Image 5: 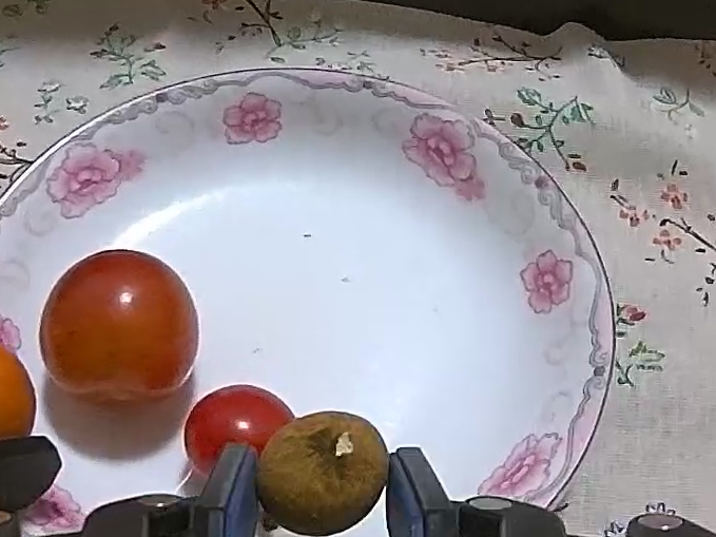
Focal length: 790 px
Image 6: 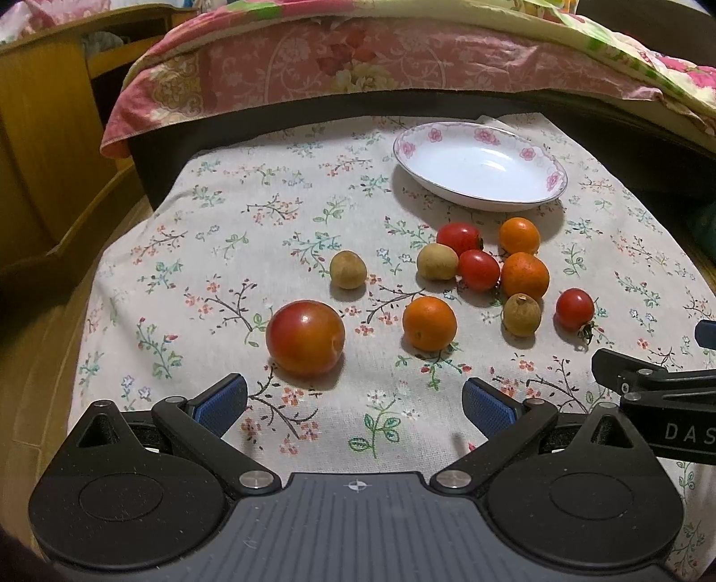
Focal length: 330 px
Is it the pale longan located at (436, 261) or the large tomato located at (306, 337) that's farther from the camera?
Farther: the pale longan
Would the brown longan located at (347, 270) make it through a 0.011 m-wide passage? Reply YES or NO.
NO
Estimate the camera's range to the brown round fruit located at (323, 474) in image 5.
Maybe 0.133 m.
